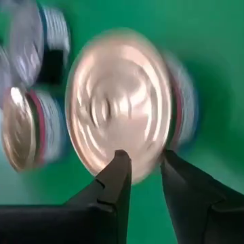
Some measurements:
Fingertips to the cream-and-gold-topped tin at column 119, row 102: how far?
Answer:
3.6 centimeters
